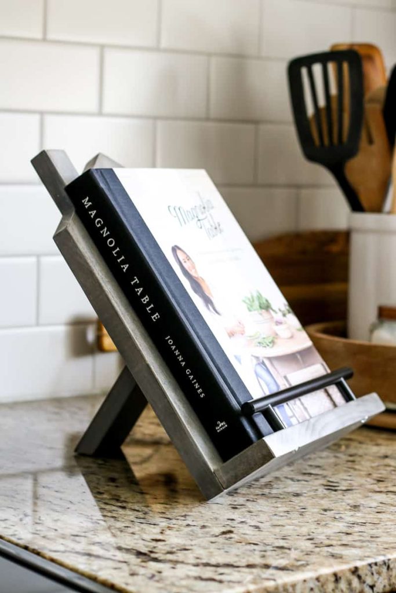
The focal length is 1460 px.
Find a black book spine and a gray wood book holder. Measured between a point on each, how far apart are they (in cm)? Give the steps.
Black book spine: at (163, 318), depth ≈ 113.2 cm
Gray wood book holder: at (157, 375), depth ≈ 112.6 cm
Difference in the image plane ≈ 4.4 cm
Depth difference = 113.2 - 112.6 = 0.6 cm
Straight-line distance = sqrt(difference in the image plane^2 + depth difference^2) = sqrt(4.4^2 + 0.6^2) = 4.4 cm
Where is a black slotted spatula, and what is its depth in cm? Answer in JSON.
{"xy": [331, 115], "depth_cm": 149.3}
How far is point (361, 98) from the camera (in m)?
1.469
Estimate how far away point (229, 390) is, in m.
1.121
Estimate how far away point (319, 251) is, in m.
1.636
